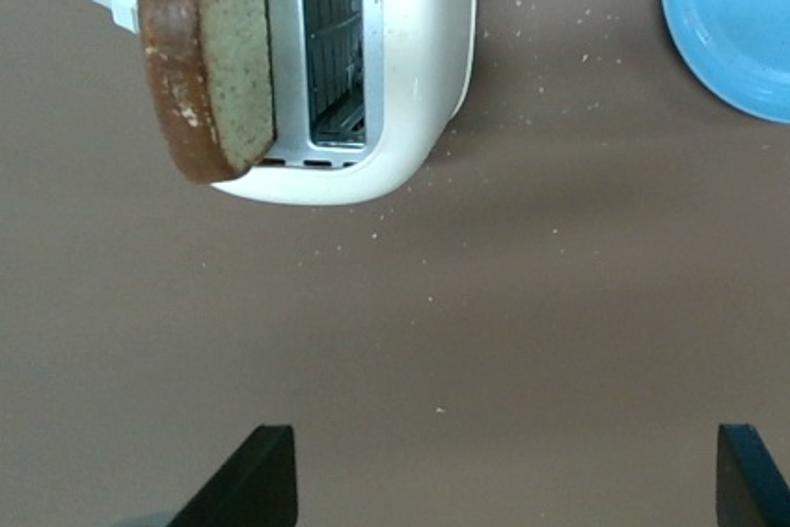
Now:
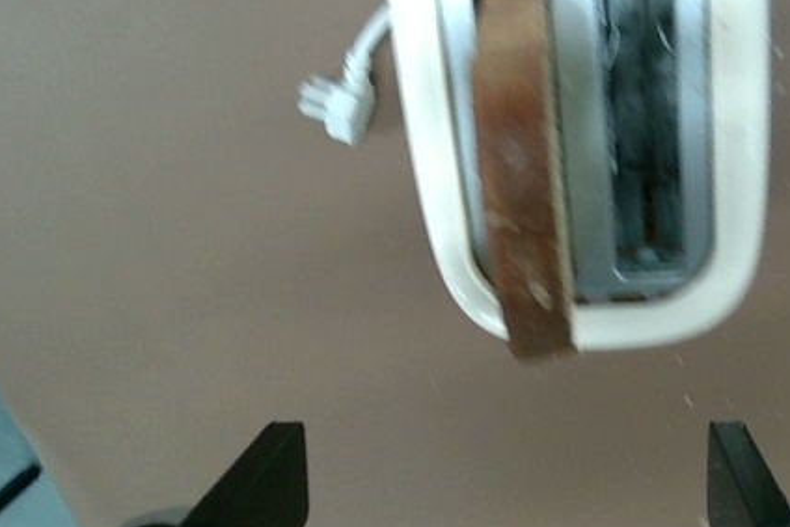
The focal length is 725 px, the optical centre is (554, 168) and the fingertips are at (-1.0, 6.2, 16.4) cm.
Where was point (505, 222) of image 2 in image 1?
[155, 50]
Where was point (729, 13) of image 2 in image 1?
out of view
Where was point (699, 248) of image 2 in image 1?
[375, 128]
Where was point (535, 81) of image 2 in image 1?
out of view
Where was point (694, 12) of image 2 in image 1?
out of view
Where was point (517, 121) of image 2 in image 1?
out of view
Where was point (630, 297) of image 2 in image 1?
[319, 162]
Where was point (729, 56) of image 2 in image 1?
out of view
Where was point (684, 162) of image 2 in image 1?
[366, 58]
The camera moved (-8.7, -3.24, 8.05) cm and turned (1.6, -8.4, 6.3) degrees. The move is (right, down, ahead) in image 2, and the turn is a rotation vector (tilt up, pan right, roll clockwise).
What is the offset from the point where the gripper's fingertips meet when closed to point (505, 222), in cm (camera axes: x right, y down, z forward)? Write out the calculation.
Match in image 1: (155, 50)
Lens distortion: small
With the camera's turn undone = (155, 50) rotated by (-1.6, 8.4, -6.3) degrees = (276, 114)
Parallax in x = 276 - 505 = -229 px
Pixels from centre = 276 - 554 = -278 px
Depth = (focal length * move right - pixels from centre * move ahead) / parallax = (725 * (-8.7) - (-278) * 8.05) / (-229) = (-6307.5 - (-2237.9)) / (-229) = -4069.6 / (-229) = 17.8 cm
Right of the camera = (x - centre x) * depth / focal length = (505 - 554) * 17.8 / 725 = -1.2 cm
Down from the camera = (y - centre y) * depth / focal length = (222 - 168) * 17.8 / 725 = 1.3 cm
From the fingertips = (right, down, depth) - fingertips = (-1.2, 1.3, 17.8) - (-1.0, 6.2, 16.4) = (-0.2, -4.9, 1.4) cm
Would closing now pinch that exact spot? no
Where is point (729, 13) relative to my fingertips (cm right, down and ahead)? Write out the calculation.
Match in image 1: out of view, so can't triangulate
Depth by eye ~ 23.4 cm
Right of the camera = (x - centre x) * depth / focal length = (729 - 554) * 23.4 / 725 = 5.6 cm
Down from the camera = (y - centre y) * depth / focal length = (13 - 168) * 23.4 / 725 = -5.0 cm
From the fingertips = (right, down, depth) - fingertips = (5.6, -5.0, 23.4) - (-1.0, 6.2, 16.4) = (6.6, -11.2, 7.0) cm
Would closing now pinch that exact spot? no
